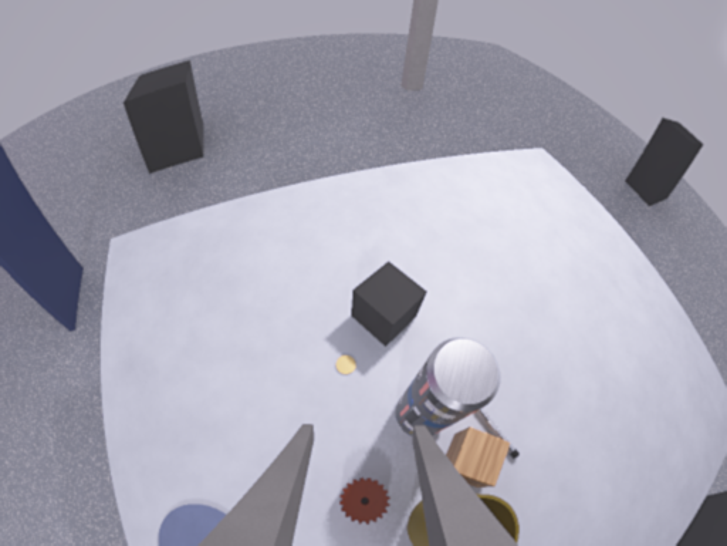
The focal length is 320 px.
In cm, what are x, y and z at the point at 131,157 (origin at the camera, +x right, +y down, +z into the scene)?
(-152.0, -75.8, 164.9)

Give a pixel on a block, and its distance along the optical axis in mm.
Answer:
(477,457), 239 mm

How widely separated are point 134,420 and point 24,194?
3.938ft

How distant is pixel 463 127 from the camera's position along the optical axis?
2037mm

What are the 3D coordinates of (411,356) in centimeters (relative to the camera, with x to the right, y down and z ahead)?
(5.2, 9.0, 34.2)

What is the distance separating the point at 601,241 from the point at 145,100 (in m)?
1.880

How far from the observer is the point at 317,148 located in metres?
1.718

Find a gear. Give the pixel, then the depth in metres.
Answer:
[364,509], 0.227 metres

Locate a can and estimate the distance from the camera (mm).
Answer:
(449,386), 190 mm

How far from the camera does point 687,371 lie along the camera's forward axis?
330mm

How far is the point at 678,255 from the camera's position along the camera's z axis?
4.990 ft

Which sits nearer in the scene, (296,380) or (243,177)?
(296,380)

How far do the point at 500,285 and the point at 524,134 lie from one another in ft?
7.470

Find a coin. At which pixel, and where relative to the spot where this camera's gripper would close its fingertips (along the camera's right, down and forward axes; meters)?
[345,364], offset (-0.019, 0.022, 0.192)

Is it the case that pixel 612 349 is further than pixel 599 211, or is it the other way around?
pixel 599 211

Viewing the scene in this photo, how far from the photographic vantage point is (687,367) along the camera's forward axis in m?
0.335

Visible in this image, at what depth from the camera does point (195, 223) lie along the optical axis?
0.434m

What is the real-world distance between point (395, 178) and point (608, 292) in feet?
1.320

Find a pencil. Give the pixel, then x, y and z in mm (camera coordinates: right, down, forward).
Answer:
(497, 431), at (138, 162, 286)

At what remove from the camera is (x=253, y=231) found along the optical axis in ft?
1.418

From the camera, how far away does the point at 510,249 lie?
1.470ft

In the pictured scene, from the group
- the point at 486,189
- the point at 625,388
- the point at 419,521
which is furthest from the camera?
the point at 486,189
